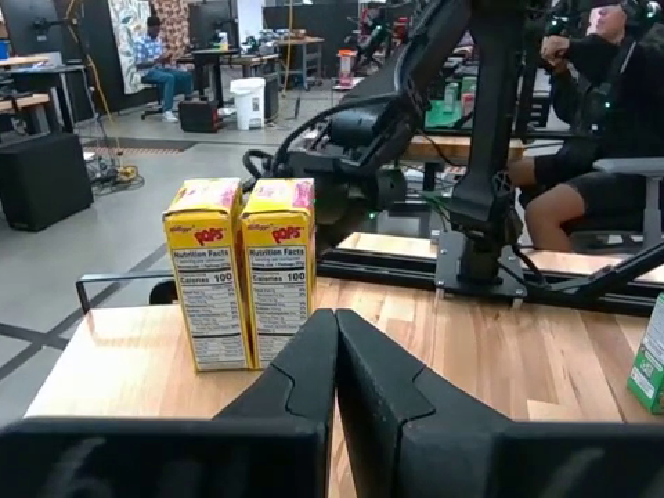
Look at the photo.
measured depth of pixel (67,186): 3.21 m
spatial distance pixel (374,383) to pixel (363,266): 0.67 m
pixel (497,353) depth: 0.57 m
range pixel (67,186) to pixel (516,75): 3.47 m
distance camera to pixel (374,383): 0.07 m
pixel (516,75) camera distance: 0.54 m
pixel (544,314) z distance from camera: 0.65 m
